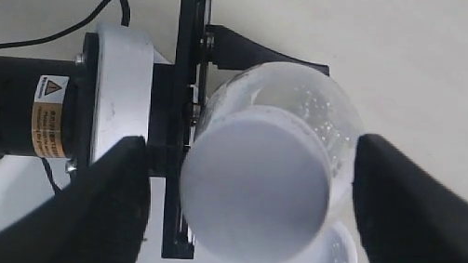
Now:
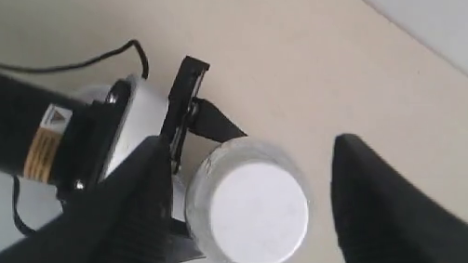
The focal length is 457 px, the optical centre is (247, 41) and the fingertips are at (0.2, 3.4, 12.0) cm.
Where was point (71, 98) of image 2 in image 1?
[67, 63]
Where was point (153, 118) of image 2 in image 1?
[137, 69]
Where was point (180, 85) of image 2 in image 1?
[187, 14]
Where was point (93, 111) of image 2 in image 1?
[76, 73]
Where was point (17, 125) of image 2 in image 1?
[10, 107]
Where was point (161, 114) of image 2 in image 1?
[146, 63]
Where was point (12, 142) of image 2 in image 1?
[11, 126]
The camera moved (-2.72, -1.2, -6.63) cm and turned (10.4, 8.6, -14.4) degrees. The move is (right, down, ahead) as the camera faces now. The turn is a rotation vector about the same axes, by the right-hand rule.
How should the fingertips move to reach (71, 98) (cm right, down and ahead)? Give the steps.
In image 1: (67, 63)
Lens distortion: small
Corrected for the turn = (67, 63) rotated by (-10.4, -8.6, 14.4) degrees = (-32, 92)
Parallax in x = -32 - 71 = -103 px
Pixels from centre = -32 - 247 = -279 px
Depth = (focal length * move right - pixels from centre * move ahead) / parallax = (457 * (-2.72) - (-279) * (-6.63)) / (-103) = (-1243.04 - 1849.77) / (-103) = -3092.81 / (-103) = 30.0 cm
Right of the camera = (x - centre x) * depth / focal length = (71 - 247) * 30.0 / 457 = -11.6 cm
Down from the camera = (y - centre y) * depth / focal length = (98 - 41) * 30.0 / 457 = 3.7 cm
Offset = (right, down, depth) - fingertips = (-11.6, 3.7, 30.0) - (0.2, 3.4, 12.0) = (-11.8, 0.3, 18.0) cm
Is that point where the fingertips would close? no
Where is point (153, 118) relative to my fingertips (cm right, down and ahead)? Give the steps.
In image 1: (137, 69)
Lens distortion: small
Corrected for the turn = (137, 69) rotated by (-10.4, -8.6, 14.4) degrees = (43, 117)
Parallax in x = 43 - 153 = -110 px
Pixels from centre = 43 - 247 = -204 px
Depth = (focal length * move right - pixels from centre * move ahead) / parallax = (457 * (-2.72) - (-204) * (-6.63)) / (-110) = (-1243.04 - 1352.52) / (-110) = -2595.56 / (-110) = 23.6 cm
Right of the camera = (x - centre x) * depth / focal length = (153 - 247) * 23.6 / 457 = -4.9 cm
Down from the camera = (y - centre y) * depth / focal length = (118 - 41) * 23.6 / 457 = 4.0 cm
Offset = (right, down, depth) - fingertips = (-4.9, 4.0, 23.6) - (0.2, 3.4, 12.0) = (-5.1, 0.6, 11.6) cm
Is that point where the fingertips would close? no
